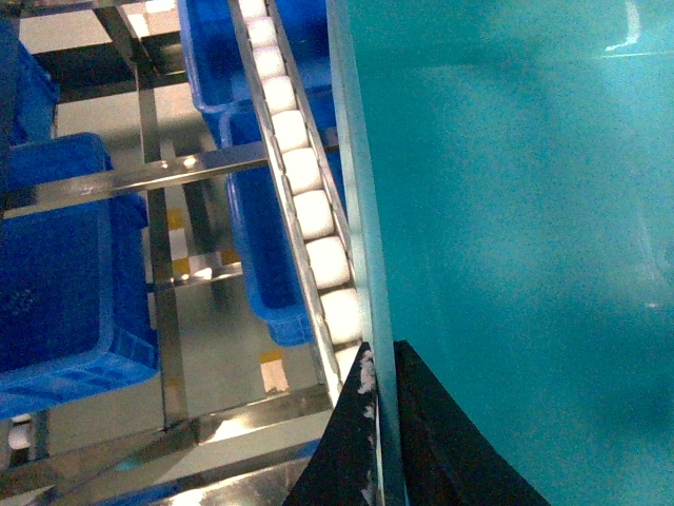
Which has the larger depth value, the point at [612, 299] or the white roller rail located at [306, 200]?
The white roller rail located at [306, 200]
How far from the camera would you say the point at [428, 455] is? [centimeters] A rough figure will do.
7cm
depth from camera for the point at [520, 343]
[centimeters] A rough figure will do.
18cm
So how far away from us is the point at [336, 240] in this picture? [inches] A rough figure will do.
10in
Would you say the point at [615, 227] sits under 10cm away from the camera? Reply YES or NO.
NO
